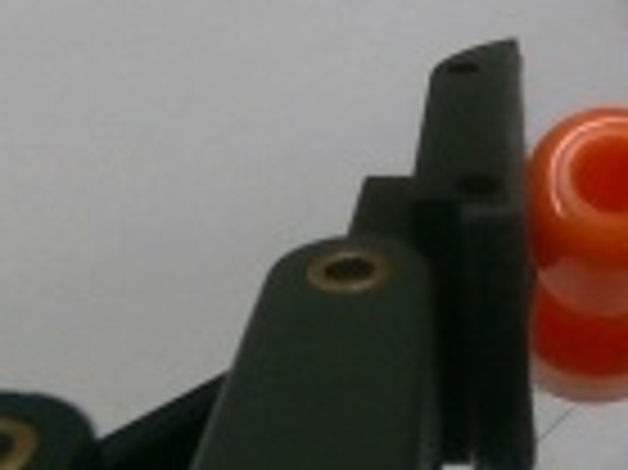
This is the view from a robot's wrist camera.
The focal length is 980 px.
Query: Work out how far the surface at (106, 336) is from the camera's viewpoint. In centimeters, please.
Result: Maybe 20 centimeters.
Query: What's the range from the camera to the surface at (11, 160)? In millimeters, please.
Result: Looks like 234 millimeters.
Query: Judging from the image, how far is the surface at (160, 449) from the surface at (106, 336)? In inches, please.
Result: Roughly 5 inches.
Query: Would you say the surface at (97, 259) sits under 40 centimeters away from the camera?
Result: yes
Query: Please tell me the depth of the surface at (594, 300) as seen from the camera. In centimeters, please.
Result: Approximately 10 centimeters.
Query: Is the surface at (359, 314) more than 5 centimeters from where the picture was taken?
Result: yes
